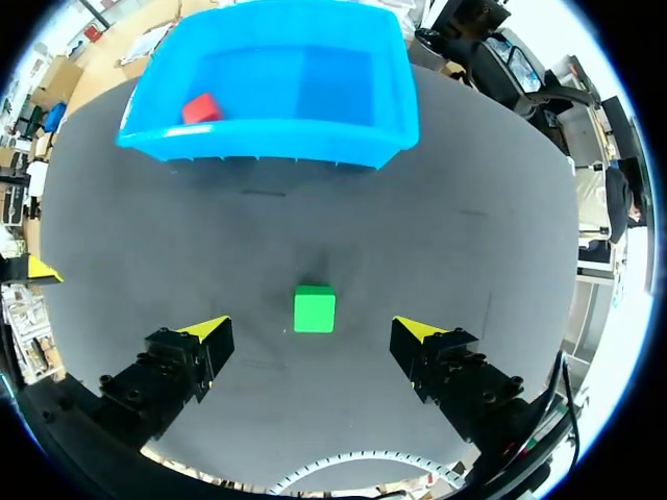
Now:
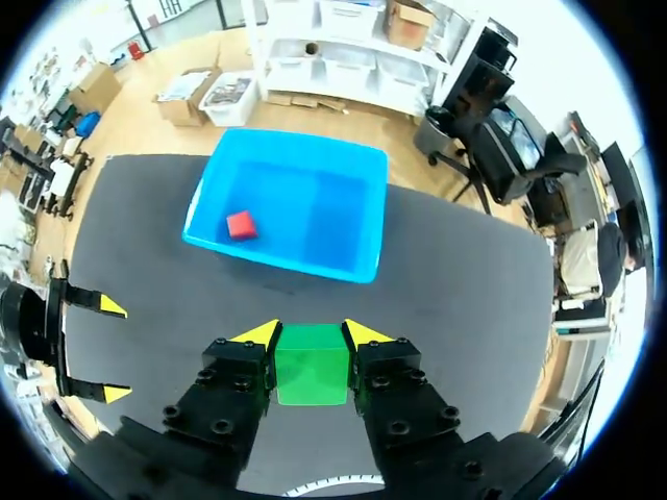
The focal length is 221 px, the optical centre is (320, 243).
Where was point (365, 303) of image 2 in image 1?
[393, 200]
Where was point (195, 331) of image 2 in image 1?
[157, 280]
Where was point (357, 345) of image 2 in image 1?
on the gripper
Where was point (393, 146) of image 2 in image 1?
hidden
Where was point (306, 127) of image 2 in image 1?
hidden
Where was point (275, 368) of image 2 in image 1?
on the gripper
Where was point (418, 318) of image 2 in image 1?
[463, 222]
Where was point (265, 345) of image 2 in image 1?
on the gripper
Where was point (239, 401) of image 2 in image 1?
on the gripper
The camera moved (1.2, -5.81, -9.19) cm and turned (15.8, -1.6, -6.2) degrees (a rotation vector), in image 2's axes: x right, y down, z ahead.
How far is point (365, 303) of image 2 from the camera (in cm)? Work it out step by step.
Match in image 1: (393, 200)
Lens distortion: small
Corrected for the turn = (393, 200) rotated by (-15.8, 1.6, 6.2) degrees = (400, 270)
Disparity in x = 400 - 365 = 35 px
Pixels from centre = 400 - 320 = 80 px
Depth = (focal length * move right - pixels from centre * move ahead) / disparity = (221 * 1.2 - 80 * (-9.19)) / 35 = (265.2 - (-735.2)) / 35 = 1000.4 / 35 = 28.6 cm
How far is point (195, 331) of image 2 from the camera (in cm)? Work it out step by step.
Match in image 1: (157, 280)
Lens distortion: too large to triangulate
Depth: about 25.7 cm
